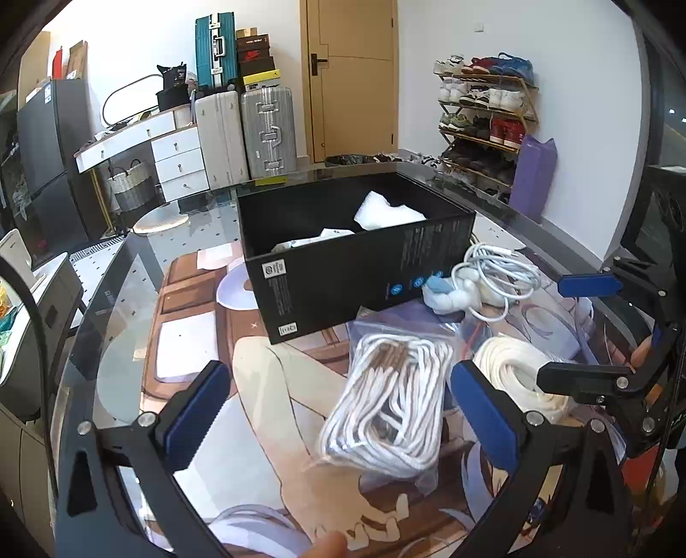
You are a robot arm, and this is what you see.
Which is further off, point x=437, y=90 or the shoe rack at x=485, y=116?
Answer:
point x=437, y=90
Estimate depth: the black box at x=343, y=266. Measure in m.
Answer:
0.168 m
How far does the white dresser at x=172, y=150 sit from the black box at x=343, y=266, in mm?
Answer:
1864 mm
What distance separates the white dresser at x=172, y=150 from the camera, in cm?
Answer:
133.4 cm
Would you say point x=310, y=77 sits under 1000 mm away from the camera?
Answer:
no
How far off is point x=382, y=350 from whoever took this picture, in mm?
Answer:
159 mm
